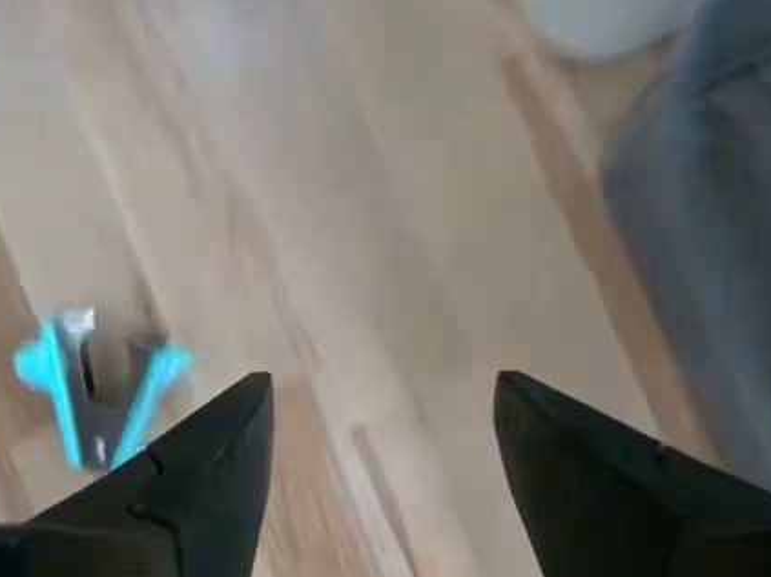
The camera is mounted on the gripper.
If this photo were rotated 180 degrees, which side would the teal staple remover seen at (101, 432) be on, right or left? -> Right.
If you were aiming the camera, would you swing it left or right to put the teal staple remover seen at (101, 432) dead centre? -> Left.
